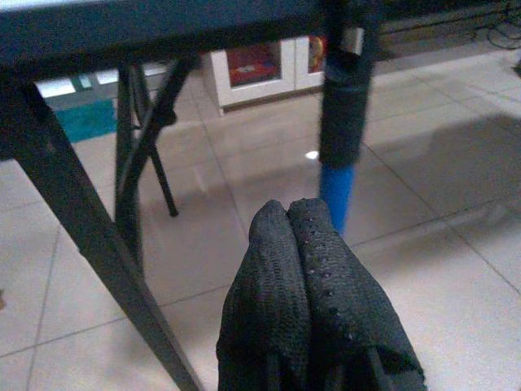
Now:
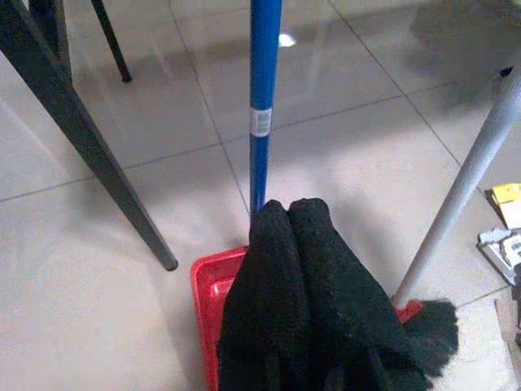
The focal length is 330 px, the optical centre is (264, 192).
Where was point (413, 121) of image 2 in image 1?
[455, 244]
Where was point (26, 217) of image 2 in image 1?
[68, 359]
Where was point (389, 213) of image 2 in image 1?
[447, 352]
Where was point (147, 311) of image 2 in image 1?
out of view
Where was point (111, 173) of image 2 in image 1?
[161, 340]
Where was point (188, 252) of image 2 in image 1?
out of view
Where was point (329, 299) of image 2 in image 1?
on the gripper
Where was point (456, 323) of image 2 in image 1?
out of view
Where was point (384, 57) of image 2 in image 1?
[414, 180]
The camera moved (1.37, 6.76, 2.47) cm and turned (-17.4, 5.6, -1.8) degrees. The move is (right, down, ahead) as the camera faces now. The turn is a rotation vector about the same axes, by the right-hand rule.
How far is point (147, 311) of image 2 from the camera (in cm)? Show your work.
Same point in image 1: out of view, so can't triangulate
Estimated depth: about 59.3 cm
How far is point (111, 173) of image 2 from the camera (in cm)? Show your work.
Same point in image 1: (161, 340)
Lens distortion: small
With the camera's turn undone = (161, 340) rotated by (17.4, -5.6, 1.8) degrees = (131, 231)
Disparity in y = 231 - 173 = 58 px
Pixels from centre = 231 - 192 = 39 px
Depth = (focal length * move down - pixels from centre * move ahead) / disparity = (330 * 6.76 - 39 * 2.47) / 58 = (2230.8 - 96.33) / 58 = 2134.47 / 58 = 36.8 cm
